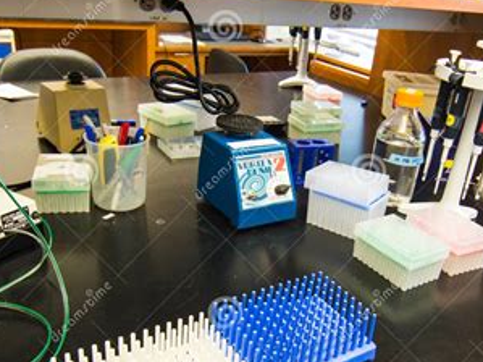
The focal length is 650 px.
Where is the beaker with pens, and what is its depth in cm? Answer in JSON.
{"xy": [118, 170], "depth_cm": 105.0}
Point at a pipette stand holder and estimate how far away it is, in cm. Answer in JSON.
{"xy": [478, 89], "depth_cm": 105.5}
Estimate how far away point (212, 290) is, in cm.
93.3
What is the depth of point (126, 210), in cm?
109.2
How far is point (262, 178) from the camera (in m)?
1.06
